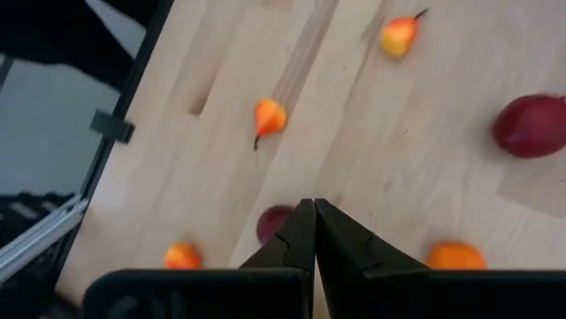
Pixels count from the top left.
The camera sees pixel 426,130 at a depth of 25 centimetres.
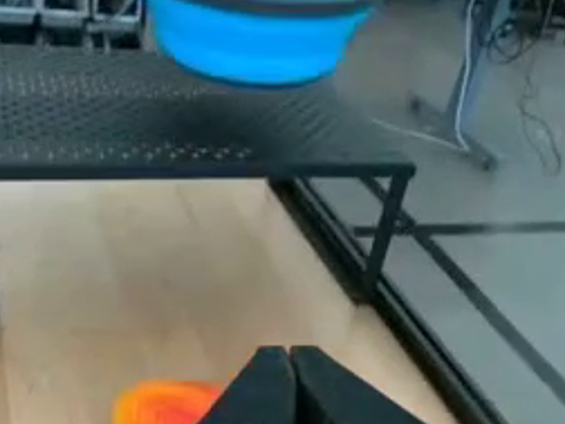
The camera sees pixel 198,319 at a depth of 55 centimetres.
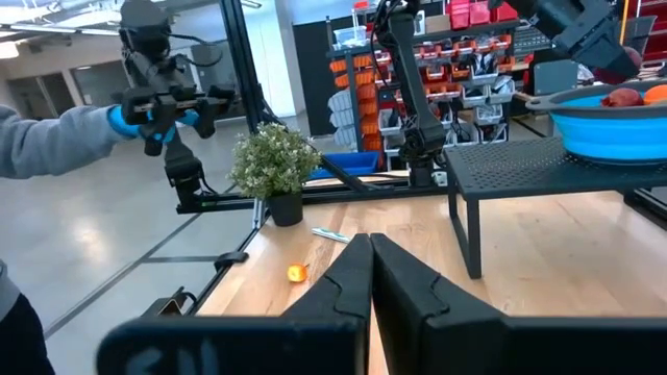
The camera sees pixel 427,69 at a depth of 220 centimetres.
